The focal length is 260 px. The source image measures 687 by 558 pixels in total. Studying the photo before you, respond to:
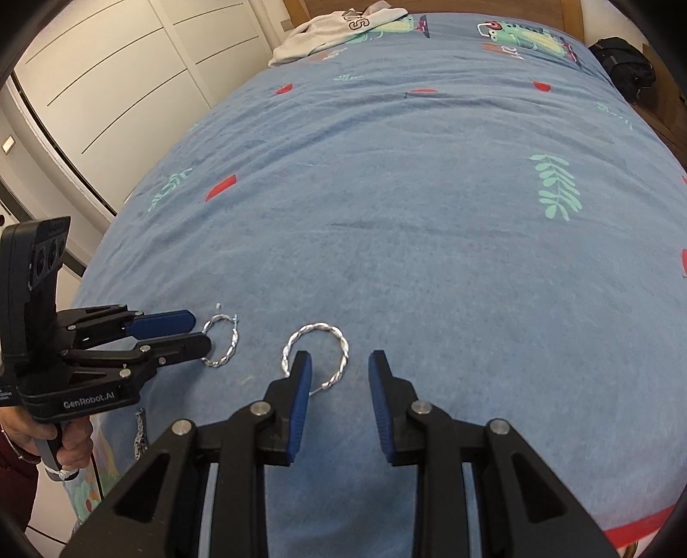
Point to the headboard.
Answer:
[571, 16]

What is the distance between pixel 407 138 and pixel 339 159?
0.072m

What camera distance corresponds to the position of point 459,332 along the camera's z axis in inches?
5.00

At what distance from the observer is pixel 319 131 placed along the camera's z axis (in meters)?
0.277

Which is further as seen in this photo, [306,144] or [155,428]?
[306,144]

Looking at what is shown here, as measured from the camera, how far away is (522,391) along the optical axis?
102 mm

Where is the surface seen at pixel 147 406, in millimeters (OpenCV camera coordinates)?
(-164, 100, 164)

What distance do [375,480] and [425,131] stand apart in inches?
11.47

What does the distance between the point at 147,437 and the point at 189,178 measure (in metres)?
0.364

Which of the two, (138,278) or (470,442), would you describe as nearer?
(470,442)

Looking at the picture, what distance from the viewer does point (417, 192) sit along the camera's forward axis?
18.5cm

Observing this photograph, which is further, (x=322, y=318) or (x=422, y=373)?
(x=322, y=318)

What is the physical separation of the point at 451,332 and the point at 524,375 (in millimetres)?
48

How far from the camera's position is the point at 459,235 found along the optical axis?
0.512 ft

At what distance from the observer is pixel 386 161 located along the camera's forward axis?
215 mm

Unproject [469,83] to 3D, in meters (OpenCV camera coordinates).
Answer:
(0.203, -0.322, 0.280)

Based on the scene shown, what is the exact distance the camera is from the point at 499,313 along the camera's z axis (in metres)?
0.125

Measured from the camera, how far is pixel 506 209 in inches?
6.19
